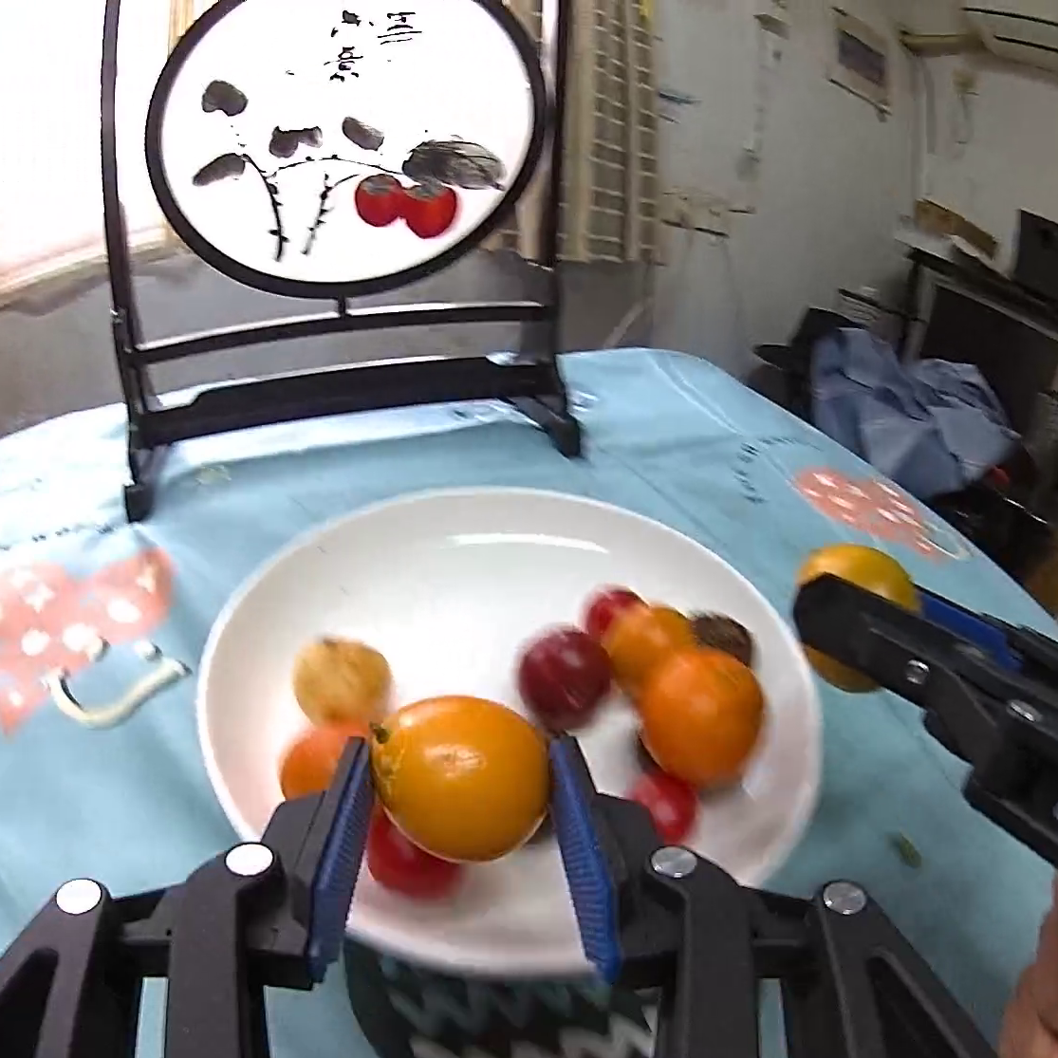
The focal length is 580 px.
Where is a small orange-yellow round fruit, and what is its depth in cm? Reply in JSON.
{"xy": [461, 769], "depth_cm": 10.8}
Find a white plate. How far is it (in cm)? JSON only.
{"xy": [451, 580], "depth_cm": 30.6}
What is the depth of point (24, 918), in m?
0.150
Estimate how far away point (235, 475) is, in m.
0.412
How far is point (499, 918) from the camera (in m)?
0.171
